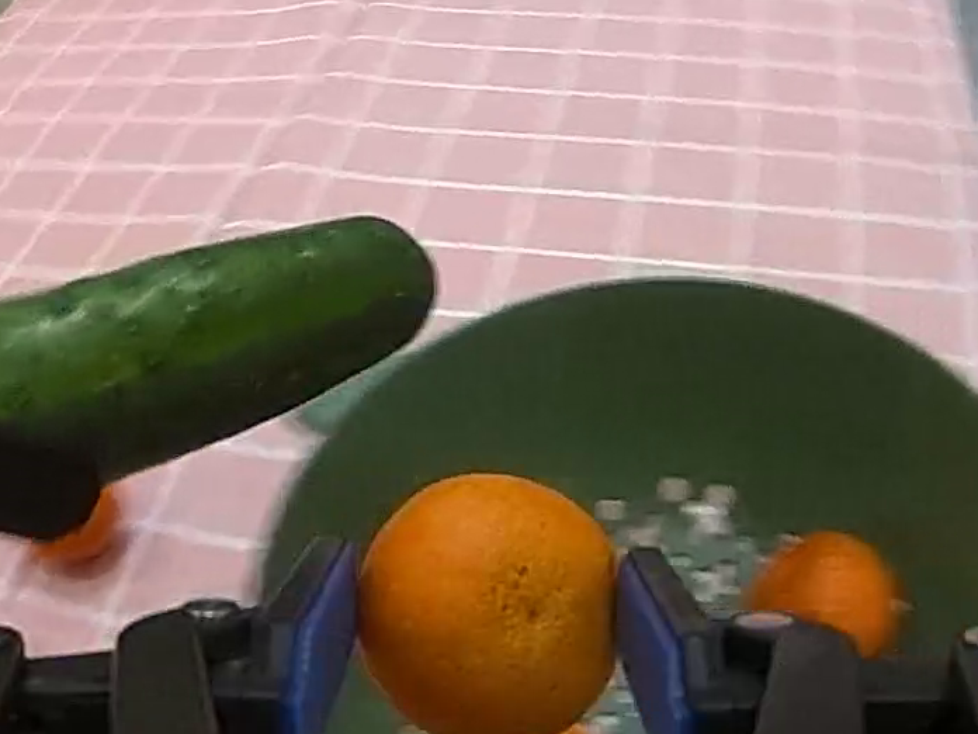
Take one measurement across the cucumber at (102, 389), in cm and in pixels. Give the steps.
Actual span ≈ 3.4 cm
Edges: (73, 281), (125, 474)
Span in the image = √((125 - 73)² + (474 - 281)²) = 200 px
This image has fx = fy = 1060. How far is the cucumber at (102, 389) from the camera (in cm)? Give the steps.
Depth = focal length · actual span / span in the image = 1060 · 3.4 / 200 = 18.0 cm
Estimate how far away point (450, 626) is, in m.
0.134
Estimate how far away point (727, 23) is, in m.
0.535
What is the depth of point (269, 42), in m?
0.568
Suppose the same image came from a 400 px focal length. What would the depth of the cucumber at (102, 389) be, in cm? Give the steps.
Depth = focal length · actual span / span in the image = 400 · 3.4 / 200 = 6.8 cm
